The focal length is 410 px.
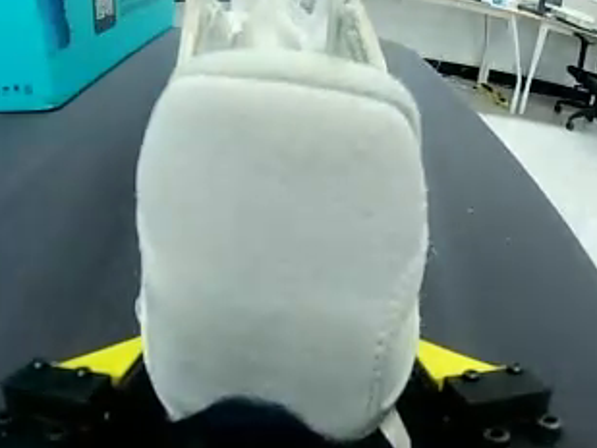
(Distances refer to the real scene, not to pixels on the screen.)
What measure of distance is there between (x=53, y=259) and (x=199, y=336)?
155 mm

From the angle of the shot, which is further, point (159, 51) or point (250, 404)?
point (159, 51)

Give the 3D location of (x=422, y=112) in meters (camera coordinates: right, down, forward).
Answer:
(0.120, -0.105, 0.370)

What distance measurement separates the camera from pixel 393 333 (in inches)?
2.59

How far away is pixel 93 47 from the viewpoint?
1.198 feet

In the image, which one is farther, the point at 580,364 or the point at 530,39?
the point at 530,39

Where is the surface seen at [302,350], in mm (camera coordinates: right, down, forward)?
(1, 21, 64)

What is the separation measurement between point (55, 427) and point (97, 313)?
0.106m

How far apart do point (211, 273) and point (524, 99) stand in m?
3.086

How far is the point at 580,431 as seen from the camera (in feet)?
0.402

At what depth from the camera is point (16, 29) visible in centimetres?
26.3

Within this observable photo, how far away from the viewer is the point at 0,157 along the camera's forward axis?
0.249 metres

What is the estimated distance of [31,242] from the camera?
0.184 meters

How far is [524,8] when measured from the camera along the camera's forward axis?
7.665 feet

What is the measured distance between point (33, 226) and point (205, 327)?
0.187 metres

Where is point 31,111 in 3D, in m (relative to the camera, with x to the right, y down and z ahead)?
(-0.252, -0.104, 0.315)

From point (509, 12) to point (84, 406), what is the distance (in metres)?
2.979

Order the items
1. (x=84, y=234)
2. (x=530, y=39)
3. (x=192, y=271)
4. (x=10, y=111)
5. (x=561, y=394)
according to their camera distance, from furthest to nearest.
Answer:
(x=530, y=39)
(x=10, y=111)
(x=84, y=234)
(x=561, y=394)
(x=192, y=271)

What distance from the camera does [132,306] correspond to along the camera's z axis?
0.162 m

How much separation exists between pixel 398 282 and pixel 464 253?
164 mm

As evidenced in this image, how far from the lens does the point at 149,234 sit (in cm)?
6.0

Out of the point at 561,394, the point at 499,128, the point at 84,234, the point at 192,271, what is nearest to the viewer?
the point at 192,271

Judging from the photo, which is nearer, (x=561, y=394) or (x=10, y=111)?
(x=561, y=394)
